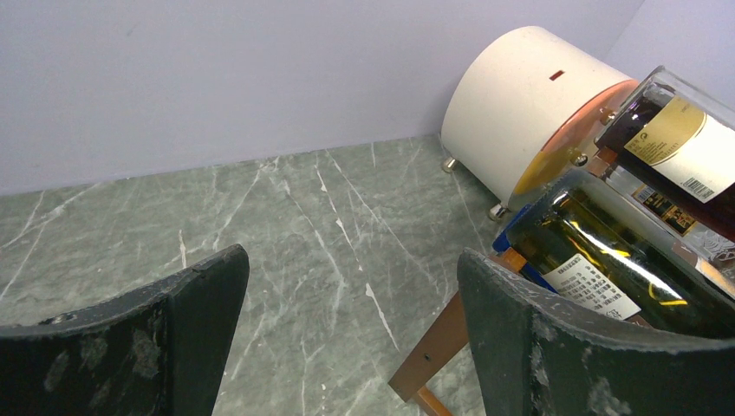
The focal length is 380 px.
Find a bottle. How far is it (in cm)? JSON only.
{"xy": [601, 251], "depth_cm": 22.1}
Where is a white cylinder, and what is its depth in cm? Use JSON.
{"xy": [531, 80], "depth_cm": 49.5}
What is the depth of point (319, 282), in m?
0.504
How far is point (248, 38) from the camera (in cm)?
48.5
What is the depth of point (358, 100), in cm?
62.7
